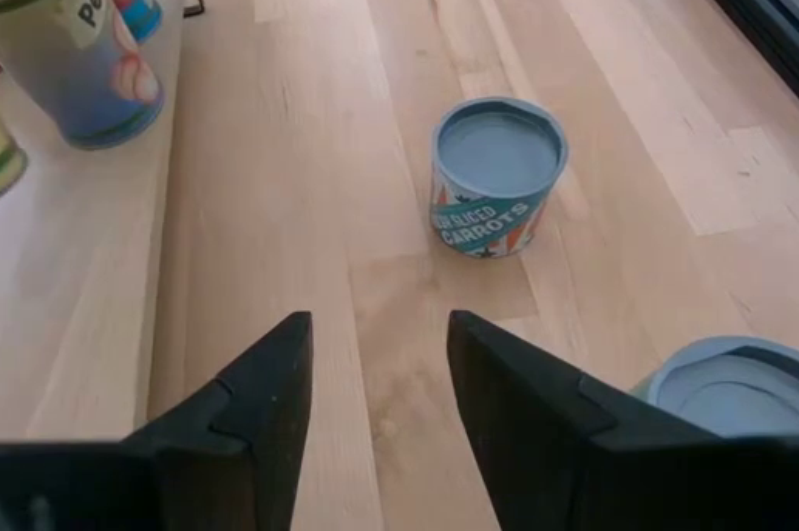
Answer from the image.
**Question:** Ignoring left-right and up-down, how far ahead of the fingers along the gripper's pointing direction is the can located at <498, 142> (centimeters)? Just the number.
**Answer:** 16.3

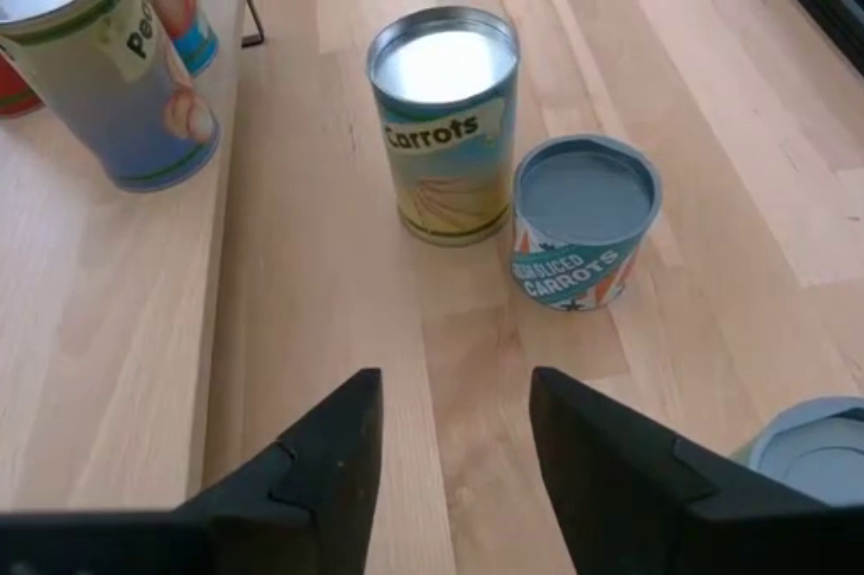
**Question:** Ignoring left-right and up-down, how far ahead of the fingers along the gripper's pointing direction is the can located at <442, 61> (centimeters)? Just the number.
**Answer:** 16.2

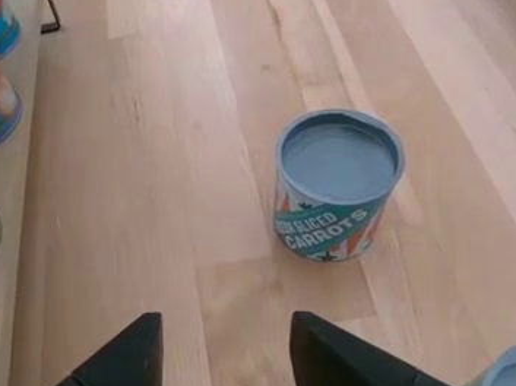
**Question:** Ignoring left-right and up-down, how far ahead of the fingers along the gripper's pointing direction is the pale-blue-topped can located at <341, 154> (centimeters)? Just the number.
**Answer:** 16.2

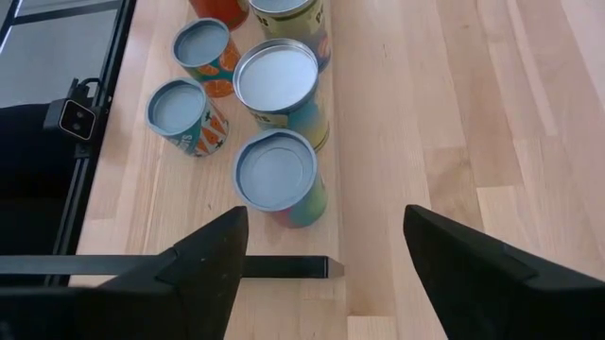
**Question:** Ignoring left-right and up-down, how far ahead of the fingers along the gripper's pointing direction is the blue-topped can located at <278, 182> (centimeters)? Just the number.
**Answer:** 11.4

